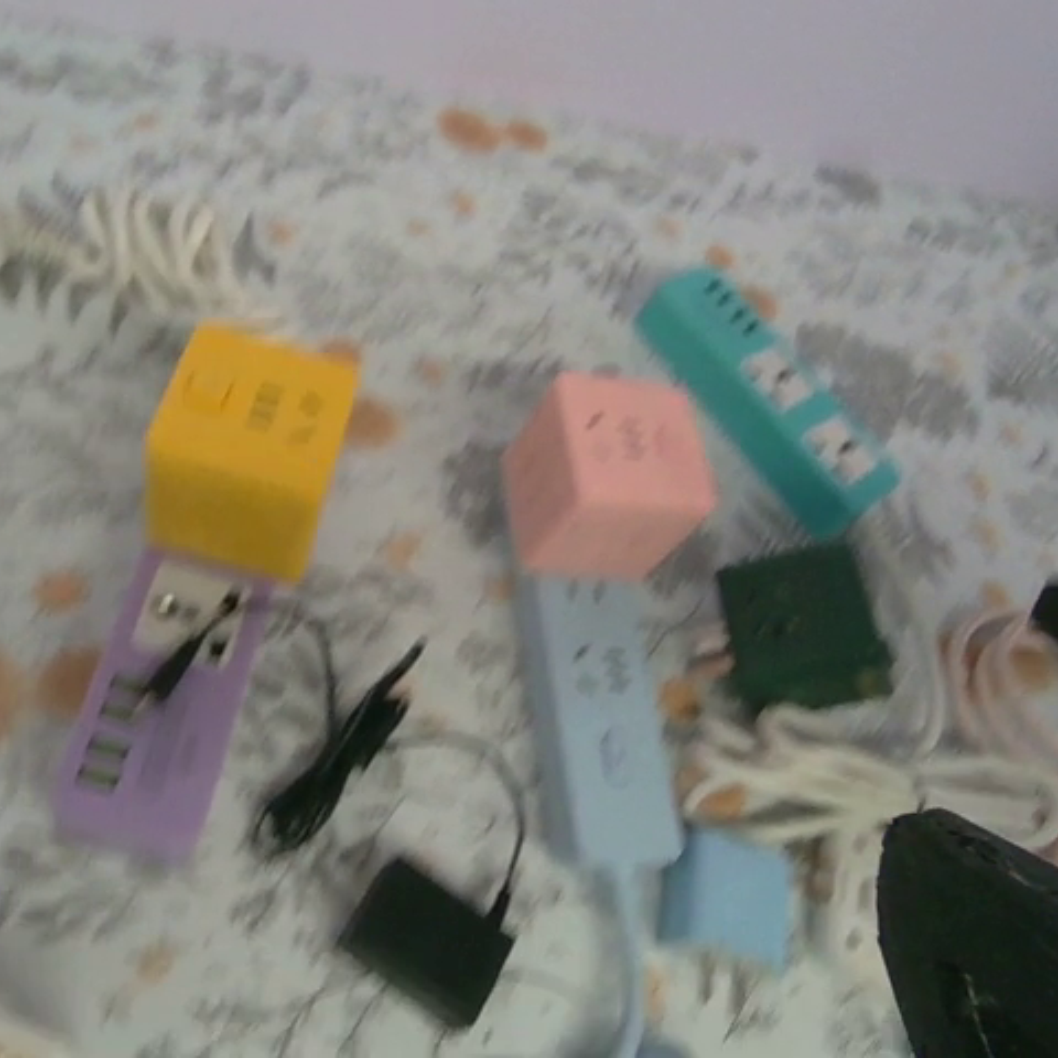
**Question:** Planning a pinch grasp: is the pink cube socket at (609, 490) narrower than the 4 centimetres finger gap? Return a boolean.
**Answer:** False

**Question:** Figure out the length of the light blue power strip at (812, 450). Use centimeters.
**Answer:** 15.7 centimetres

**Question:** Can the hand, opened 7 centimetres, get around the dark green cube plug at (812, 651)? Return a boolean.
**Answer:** True

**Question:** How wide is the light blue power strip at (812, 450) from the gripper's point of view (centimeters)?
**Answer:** 5.5 centimetres

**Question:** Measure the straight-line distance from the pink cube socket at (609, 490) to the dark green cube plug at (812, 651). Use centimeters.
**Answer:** 10.7 centimetres

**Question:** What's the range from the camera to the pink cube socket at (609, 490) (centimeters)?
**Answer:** 34.8 centimetres

